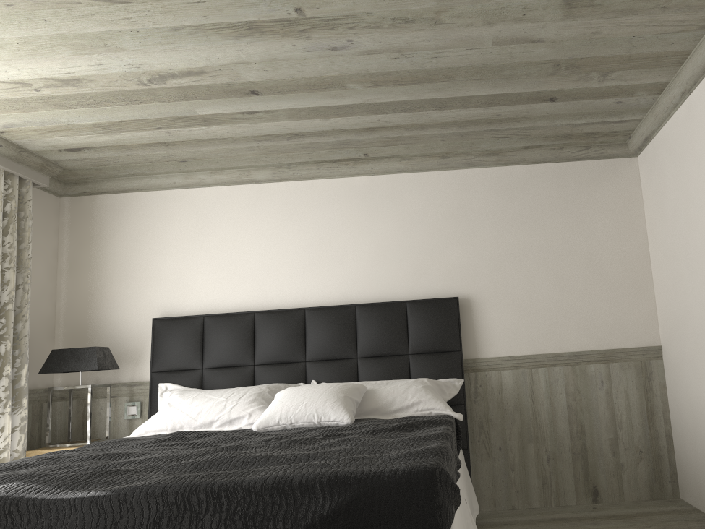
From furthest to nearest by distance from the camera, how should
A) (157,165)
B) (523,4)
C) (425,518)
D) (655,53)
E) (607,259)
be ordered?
(157,165) → (607,259) → (655,53) → (523,4) → (425,518)

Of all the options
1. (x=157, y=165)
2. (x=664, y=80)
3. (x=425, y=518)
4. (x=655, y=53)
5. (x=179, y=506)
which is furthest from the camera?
(x=157, y=165)

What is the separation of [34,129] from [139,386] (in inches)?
80.5

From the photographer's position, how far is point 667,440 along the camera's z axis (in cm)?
453

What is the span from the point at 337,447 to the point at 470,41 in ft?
7.06

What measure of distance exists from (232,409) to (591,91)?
3.19 metres

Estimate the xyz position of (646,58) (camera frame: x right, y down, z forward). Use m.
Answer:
(1.70, -1.20, 3.46)

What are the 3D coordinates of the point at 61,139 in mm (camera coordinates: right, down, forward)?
(-1947, -848, 4647)

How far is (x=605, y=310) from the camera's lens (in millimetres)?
4764

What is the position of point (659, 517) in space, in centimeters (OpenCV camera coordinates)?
(205, 171, 401)

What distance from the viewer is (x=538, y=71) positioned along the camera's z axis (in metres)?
3.63

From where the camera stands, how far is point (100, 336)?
17.8ft

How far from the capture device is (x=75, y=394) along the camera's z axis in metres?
5.38

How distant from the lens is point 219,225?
213 inches

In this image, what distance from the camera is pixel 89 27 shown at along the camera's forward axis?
10.5 feet

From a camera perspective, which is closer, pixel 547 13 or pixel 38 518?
pixel 38 518

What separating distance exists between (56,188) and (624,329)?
4.69m

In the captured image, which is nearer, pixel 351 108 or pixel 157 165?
pixel 351 108

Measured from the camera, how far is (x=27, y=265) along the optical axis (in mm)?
4974

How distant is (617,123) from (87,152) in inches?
152

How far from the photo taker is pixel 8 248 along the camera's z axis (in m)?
4.84

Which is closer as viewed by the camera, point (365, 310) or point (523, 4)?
point (523, 4)

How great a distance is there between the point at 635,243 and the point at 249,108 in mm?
3089
